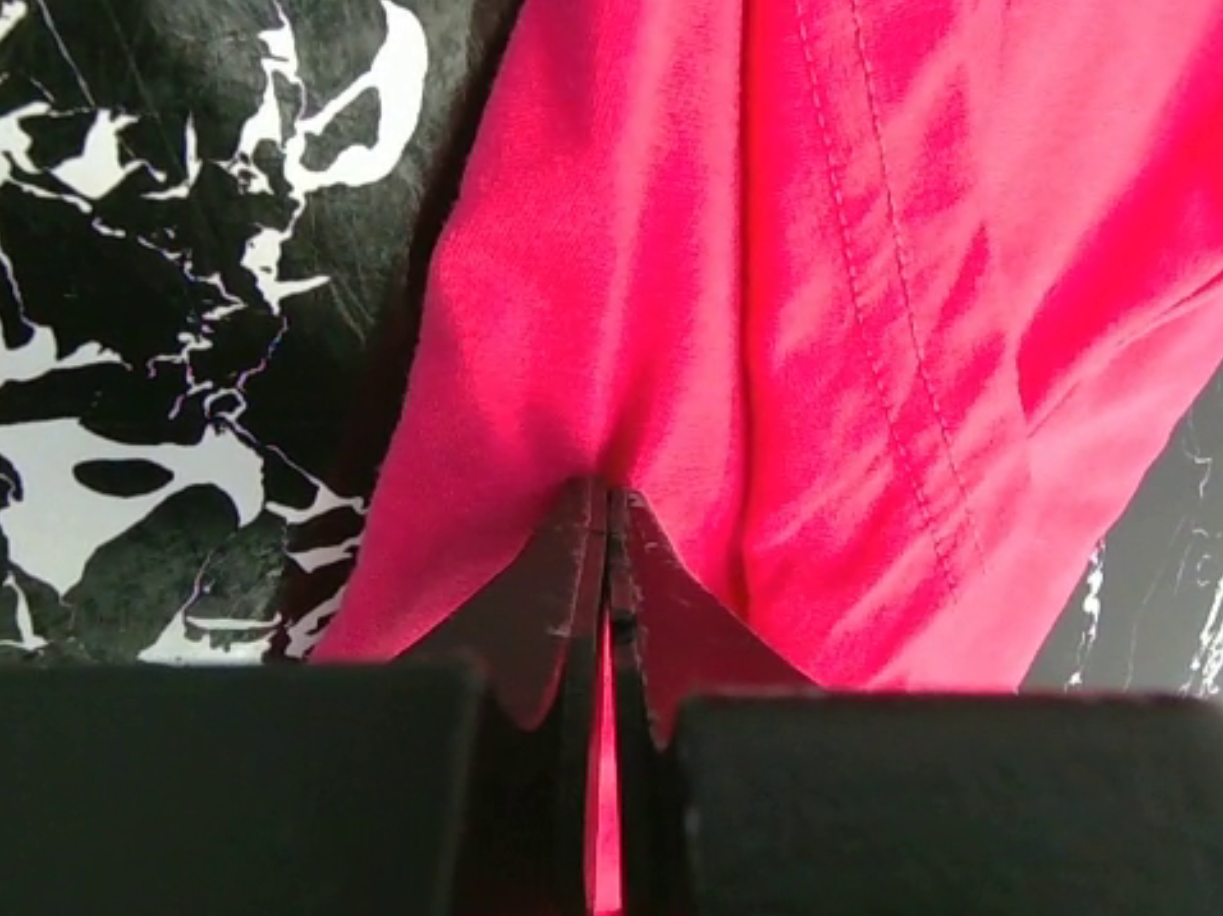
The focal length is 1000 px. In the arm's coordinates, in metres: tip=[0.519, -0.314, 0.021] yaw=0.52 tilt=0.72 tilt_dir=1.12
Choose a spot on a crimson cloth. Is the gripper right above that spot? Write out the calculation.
Crimson cloth: at (932, 85)
Spot straight below the gripper: (584, 488)
Gap right in the picture ≈ 0.039 m
Gap up in the picture ≈ 0.060 m
Picture right, in the arm's axes = (cos(yaw), sin(yaw)) = (cos(0.52), sin(0.52)) = (0.868, 0.497)
Picture up, in the arm's axes = (-sin(yaw), cos(yaw)) = (-0.497, 0.868)
Move = gap right * picture right + gap up * picture up = 0.039 * (0.868, 0.497) + 0.060 * (-0.497, 0.868) = (0.004, 0.071) m
New position = tip + move = (0.519, -0.314) + (0.004, 0.071) = (0.523, -0.243) m
Length of the move = sqrt(0.004^2 + 0.071^2) = 0.071 m
Lined up (within 0.02 m)? 0.071 >= 0.02, so no
